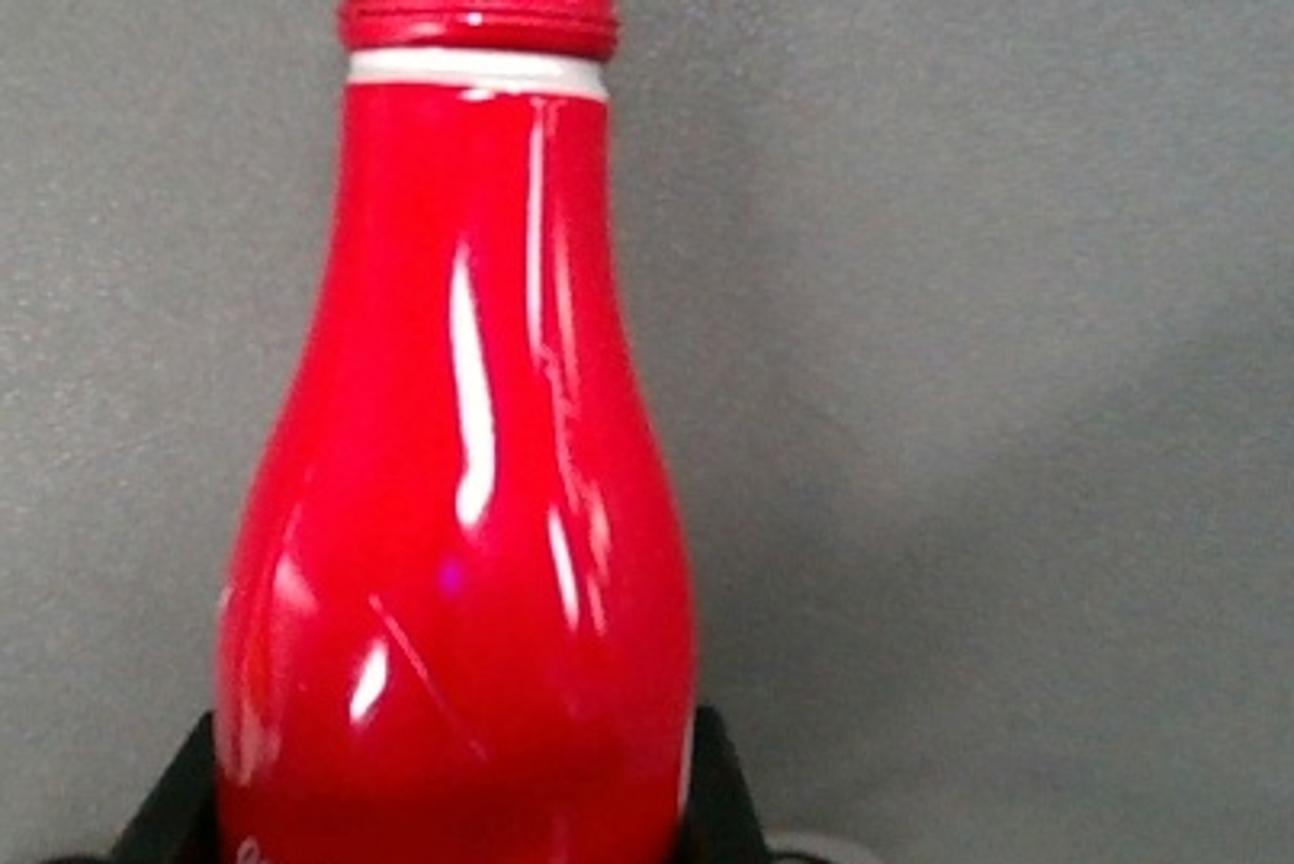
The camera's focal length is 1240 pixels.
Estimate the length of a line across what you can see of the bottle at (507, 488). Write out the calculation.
Actual size ≈ 4.1 cm
Edges: (255, 488), (666, 488)
Size in pixels = 666 − 255 = 411 px
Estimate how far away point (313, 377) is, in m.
0.121
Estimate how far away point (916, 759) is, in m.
0.161
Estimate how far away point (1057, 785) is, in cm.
16.1
